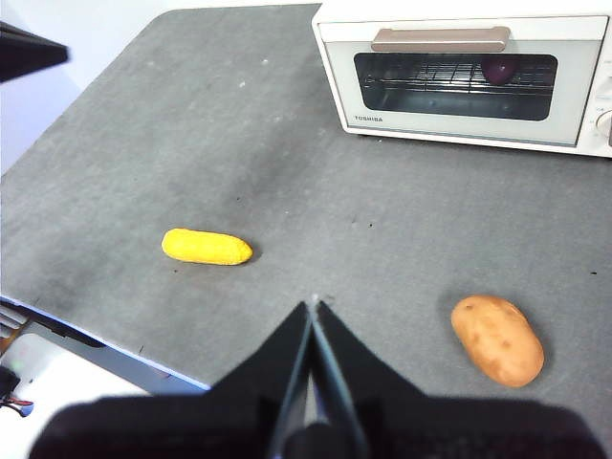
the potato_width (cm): 6
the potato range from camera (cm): 38
